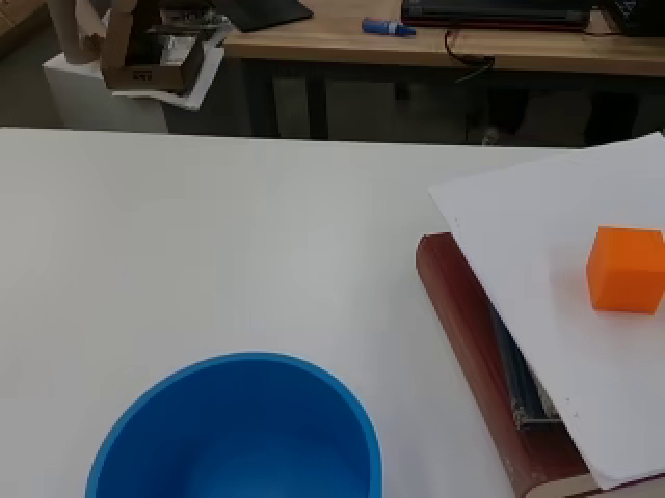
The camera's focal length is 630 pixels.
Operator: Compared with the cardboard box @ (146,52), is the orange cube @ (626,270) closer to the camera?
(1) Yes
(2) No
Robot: (1)
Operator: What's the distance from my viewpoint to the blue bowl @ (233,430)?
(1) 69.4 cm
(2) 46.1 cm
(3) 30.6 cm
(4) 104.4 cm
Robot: (2)
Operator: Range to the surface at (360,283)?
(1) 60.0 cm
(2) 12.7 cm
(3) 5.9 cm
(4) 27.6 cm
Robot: (1)
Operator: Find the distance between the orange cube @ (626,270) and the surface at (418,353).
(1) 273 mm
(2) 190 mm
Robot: (2)
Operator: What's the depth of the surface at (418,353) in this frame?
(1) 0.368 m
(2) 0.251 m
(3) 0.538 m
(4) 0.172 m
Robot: (3)
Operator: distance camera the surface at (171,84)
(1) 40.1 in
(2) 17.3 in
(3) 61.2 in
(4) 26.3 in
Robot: (3)
